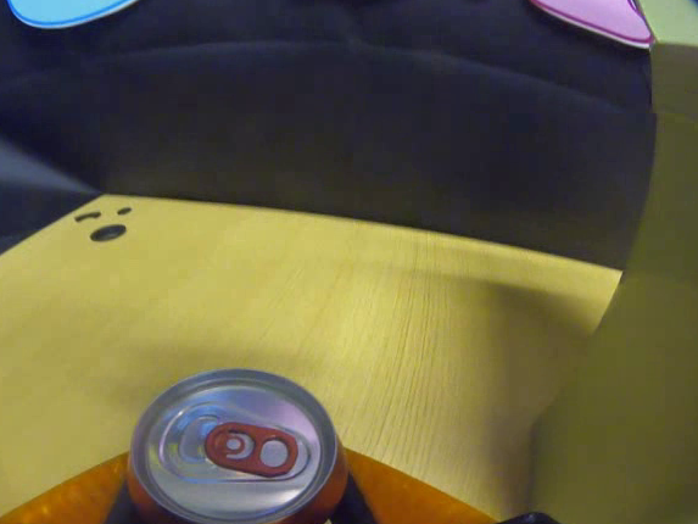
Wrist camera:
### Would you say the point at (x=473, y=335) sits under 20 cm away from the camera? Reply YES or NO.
NO

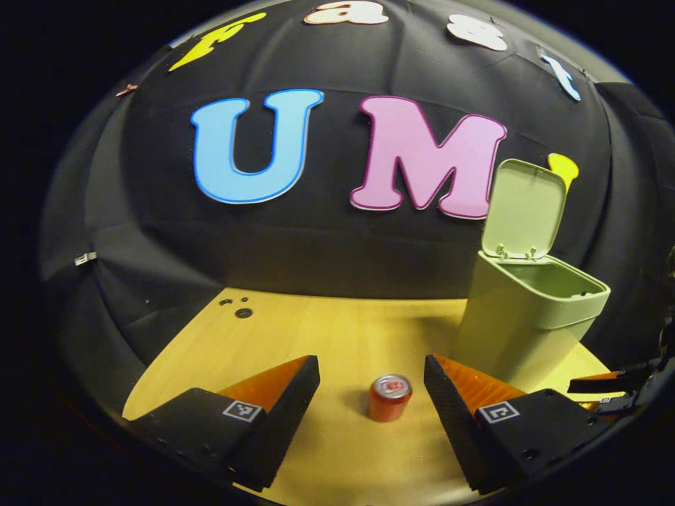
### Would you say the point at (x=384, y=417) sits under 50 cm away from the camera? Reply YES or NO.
YES

